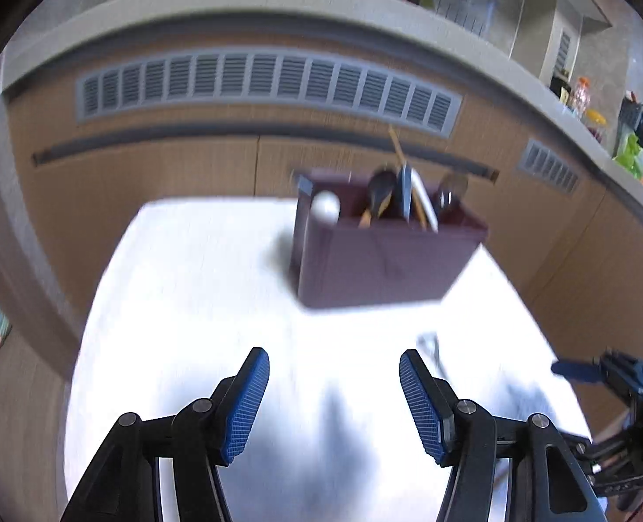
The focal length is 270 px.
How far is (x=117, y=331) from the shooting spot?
189 millimetres

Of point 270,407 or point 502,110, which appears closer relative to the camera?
point 270,407

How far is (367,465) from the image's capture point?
0.496 ft

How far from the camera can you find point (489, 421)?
58 millimetres

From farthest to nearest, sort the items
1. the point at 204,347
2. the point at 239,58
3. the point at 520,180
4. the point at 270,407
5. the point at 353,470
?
1. the point at 520,180
2. the point at 239,58
3. the point at 204,347
4. the point at 270,407
5. the point at 353,470

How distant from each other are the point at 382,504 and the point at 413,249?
0.677 ft

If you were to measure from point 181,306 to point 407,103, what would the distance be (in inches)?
15.33

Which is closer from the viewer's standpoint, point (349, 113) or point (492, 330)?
point (492, 330)

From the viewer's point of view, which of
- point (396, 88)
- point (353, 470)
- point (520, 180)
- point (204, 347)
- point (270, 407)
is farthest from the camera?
point (520, 180)

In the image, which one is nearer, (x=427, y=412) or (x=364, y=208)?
(x=427, y=412)

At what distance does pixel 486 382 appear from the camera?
0.712ft

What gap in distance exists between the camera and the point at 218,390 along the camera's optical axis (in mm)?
81

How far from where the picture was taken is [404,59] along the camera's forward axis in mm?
287

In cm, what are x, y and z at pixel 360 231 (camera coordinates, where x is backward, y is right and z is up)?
(-19.5, 2.8, 2.1)

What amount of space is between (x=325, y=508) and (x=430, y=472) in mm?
86

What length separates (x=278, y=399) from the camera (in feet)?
0.601

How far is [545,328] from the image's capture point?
2.102 feet

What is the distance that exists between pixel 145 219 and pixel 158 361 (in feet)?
0.715

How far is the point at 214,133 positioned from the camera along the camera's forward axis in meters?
0.334

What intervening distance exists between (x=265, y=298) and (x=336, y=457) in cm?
15.9

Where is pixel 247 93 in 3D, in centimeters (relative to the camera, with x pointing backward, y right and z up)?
(-29.7, -9.8, 22.1)

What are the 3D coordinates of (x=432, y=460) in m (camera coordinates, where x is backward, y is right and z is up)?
(-0.155, 0.086, -0.155)

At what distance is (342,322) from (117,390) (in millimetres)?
215
